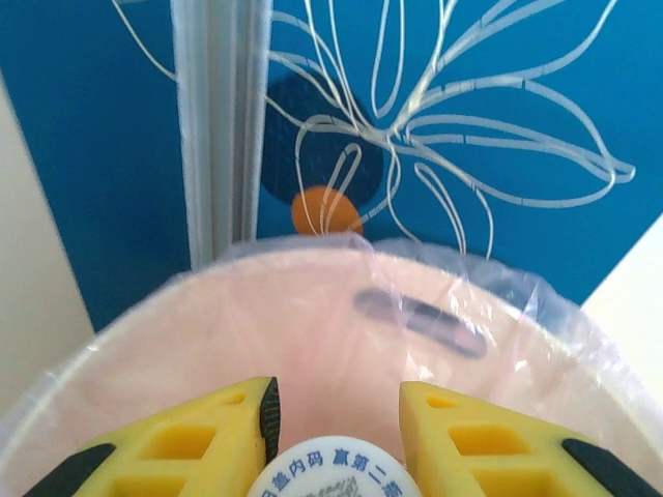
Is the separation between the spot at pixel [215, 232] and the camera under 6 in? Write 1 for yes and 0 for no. 0
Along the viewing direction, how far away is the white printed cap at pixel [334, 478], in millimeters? Somewhere near 56 mm.
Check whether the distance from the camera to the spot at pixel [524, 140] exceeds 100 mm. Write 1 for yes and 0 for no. 1
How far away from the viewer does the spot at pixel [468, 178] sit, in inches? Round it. It's roughly 10 in from the lens.
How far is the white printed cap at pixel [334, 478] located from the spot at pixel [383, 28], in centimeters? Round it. Somewhere around 23 cm.
